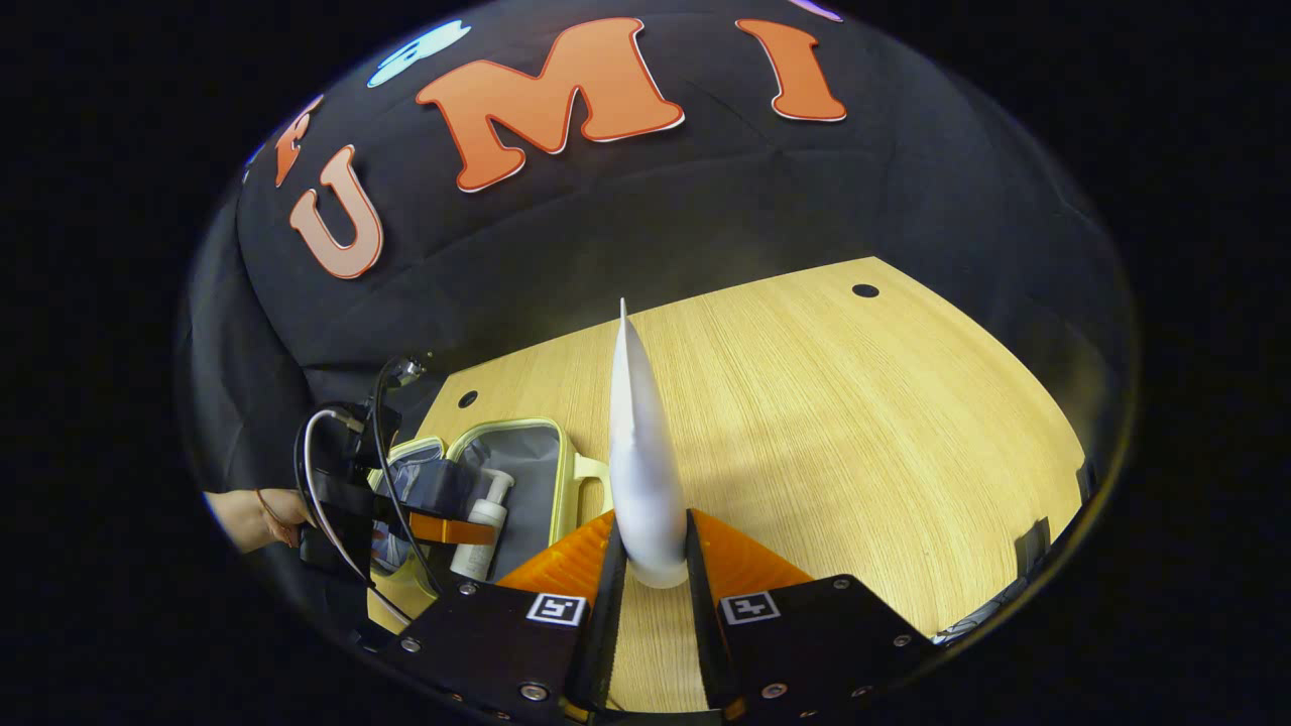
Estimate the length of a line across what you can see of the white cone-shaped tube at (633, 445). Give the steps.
Real size ≈ 2.0 cm
Edge pixels: (610, 450), (670, 439)
Apparent size = √((670 - 610)² + (450 - 439)²) = 61 px
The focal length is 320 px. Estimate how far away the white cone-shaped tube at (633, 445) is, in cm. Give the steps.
Distance = focal length × real size / apparent size = 320 × 2.0 / 61 = 10.5 cm
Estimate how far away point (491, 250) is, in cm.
46.7
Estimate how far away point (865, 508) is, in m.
0.242
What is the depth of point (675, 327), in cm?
58.7
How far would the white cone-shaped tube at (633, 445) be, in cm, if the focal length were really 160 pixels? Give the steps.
Distance = focal length × real size / apparent size = 160 × 2.0 / 61 = 5.2 cm
